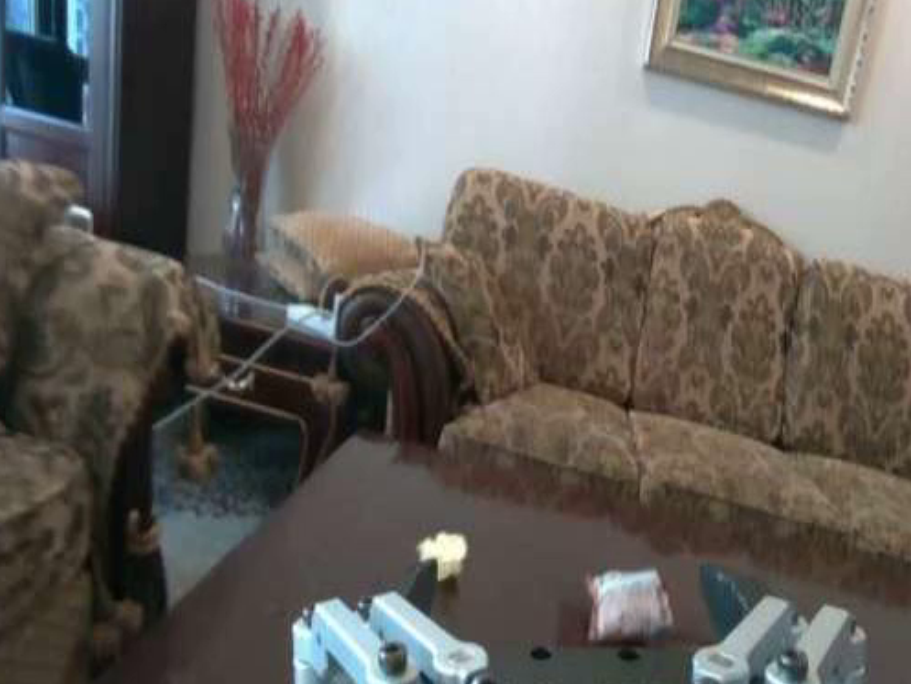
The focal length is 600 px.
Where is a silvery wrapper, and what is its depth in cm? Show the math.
Location: (625, 606)
Opposite edges: (591, 607), (670, 604)
Size in the image = √((670 - 591)² + (607 - 604)²) = 79 px
Actual size ≈ 9.8 cm
Distance from the camera = focal length × actual size / size in the image = 600 × 9.8 / 79 = 74.4 cm
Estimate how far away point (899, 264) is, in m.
2.340
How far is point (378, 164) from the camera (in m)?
2.427
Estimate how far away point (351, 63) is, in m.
2.393
